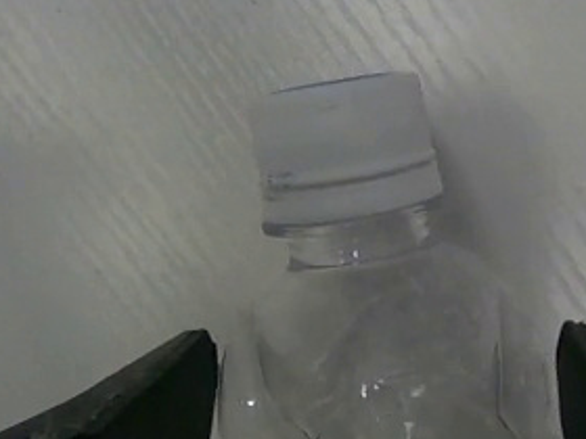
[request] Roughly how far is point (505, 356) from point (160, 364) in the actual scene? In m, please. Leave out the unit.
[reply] 0.086
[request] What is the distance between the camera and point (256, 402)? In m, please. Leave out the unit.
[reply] 0.188
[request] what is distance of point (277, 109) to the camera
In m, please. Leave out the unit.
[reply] 0.174
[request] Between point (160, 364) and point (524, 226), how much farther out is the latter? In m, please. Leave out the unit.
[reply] 0.053
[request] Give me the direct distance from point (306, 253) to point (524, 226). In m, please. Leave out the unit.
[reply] 0.048
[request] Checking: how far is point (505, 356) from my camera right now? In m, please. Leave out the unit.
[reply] 0.179
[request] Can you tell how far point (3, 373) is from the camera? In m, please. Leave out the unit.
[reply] 0.201
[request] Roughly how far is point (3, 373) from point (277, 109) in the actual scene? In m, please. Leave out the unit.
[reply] 0.090
